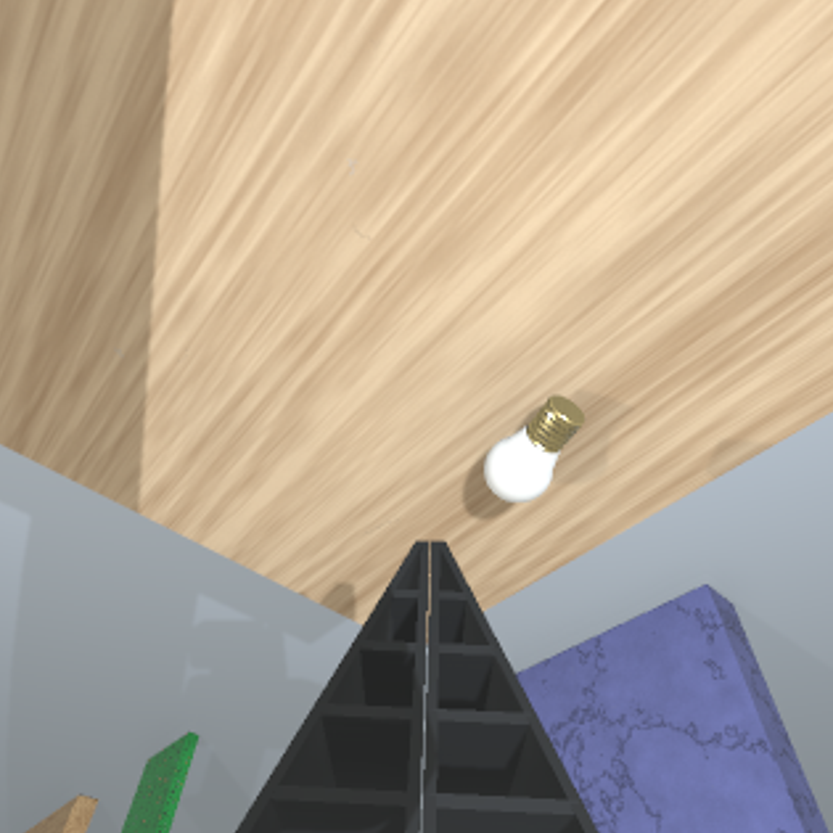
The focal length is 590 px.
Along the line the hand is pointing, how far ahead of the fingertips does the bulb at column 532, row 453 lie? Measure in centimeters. 5.0cm
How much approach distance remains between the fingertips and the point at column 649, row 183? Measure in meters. 0.065m
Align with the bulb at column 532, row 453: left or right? Right
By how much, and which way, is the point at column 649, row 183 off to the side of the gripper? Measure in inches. 1.8in to the right
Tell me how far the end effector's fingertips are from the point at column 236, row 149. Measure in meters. 0.099m
